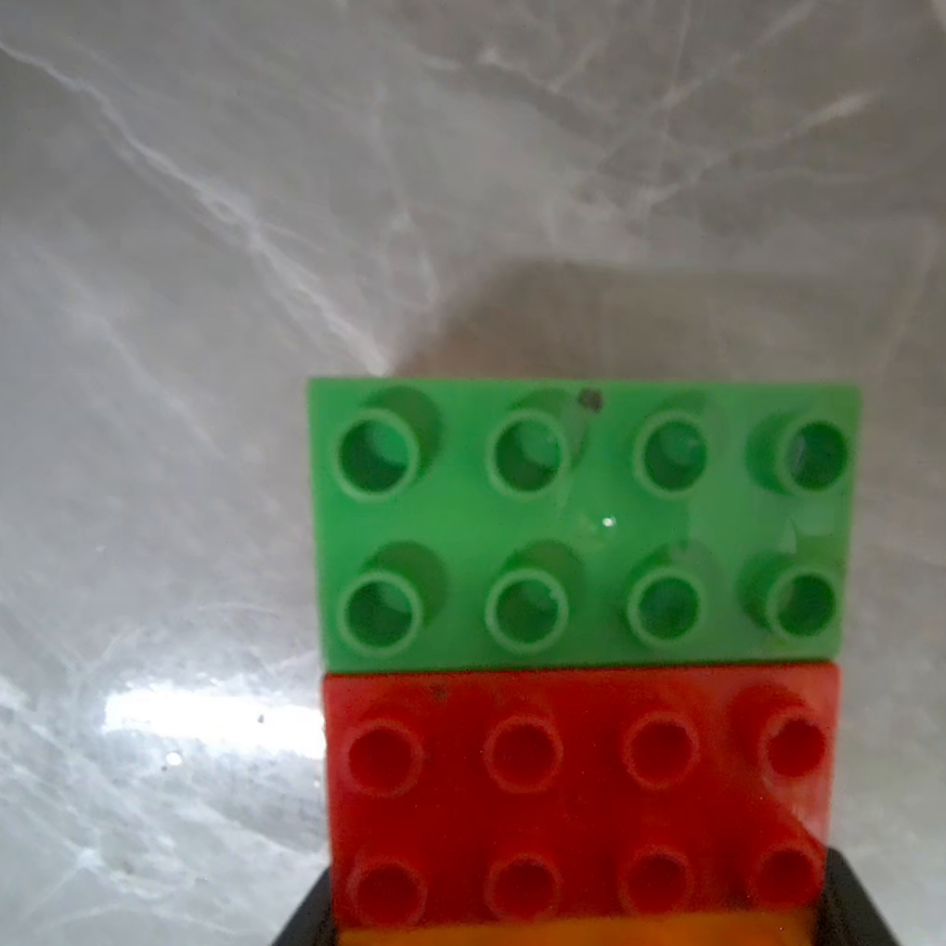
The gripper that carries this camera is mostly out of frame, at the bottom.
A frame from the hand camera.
> sideways move needed to align with the green-red-orange strip at column 581, row 531? [cm]
My estimate is 0.5 centimeters right.
> Looking at this photo, what's the depth of the green-red-orange strip at column 581, row 531? [cm]
Looks like 7.1 centimeters.
> Self-check: in my camera frame, up or down to aim at the green-red-orange strip at column 581, row 531?
Up in the wrist-cam view.
